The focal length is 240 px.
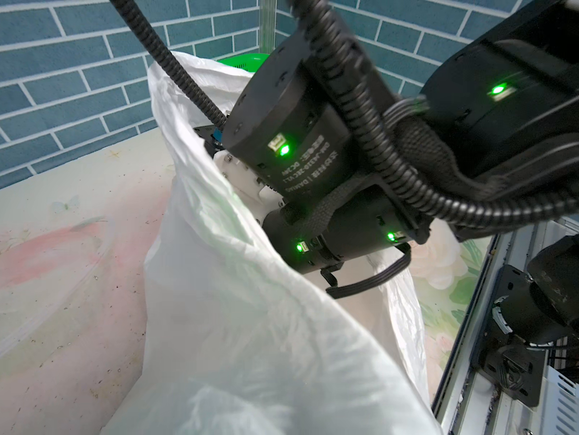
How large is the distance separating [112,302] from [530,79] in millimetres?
414

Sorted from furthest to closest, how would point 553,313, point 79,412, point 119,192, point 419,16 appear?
point 419,16 > point 119,192 > point 553,313 > point 79,412

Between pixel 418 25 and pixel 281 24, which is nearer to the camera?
pixel 418 25

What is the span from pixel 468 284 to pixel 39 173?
31.75 inches

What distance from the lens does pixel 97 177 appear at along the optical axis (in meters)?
0.450

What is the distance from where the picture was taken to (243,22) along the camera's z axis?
0.699 meters

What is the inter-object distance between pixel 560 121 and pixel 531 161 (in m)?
0.012

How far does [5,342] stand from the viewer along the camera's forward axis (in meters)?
0.264

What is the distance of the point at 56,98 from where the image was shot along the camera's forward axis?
45.0cm

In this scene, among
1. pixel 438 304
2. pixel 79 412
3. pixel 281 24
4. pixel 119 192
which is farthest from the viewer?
pixel 281 24

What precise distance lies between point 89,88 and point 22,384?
485 mm

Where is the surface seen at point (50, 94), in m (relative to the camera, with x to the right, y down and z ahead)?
(-0.433, -0.207, 0.441)

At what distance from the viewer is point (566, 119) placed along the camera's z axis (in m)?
0.082

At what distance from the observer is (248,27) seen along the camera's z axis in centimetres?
71.7

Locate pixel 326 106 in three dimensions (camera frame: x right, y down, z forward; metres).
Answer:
(0.013, -0.036, 0.090)

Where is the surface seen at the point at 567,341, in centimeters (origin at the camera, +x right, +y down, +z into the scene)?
(39.8, 16.5, 35.2)

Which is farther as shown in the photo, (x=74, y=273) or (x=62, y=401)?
(x=74, y=273)

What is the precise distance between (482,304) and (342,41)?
433 mm

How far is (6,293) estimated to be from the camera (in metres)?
0.299

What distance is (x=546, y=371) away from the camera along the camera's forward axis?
1.050 feet

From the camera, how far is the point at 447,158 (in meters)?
0.092

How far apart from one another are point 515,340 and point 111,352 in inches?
20.48
